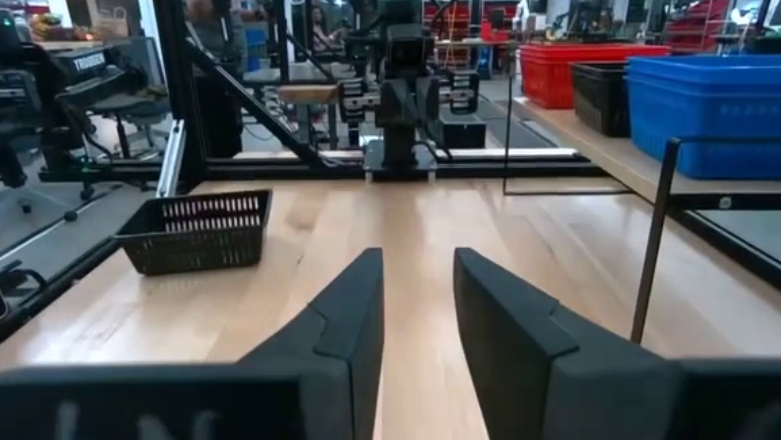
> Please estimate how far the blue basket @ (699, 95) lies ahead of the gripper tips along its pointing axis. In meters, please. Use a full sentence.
Along where the gripper points, the separation between its tips and the blue basket @ (699, 95) is 0.188 m.
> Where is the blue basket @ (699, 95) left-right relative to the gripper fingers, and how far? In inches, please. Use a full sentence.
Taken left-right from the claw, the blue basket @ (699, 95) is located 7.5 in to the right.
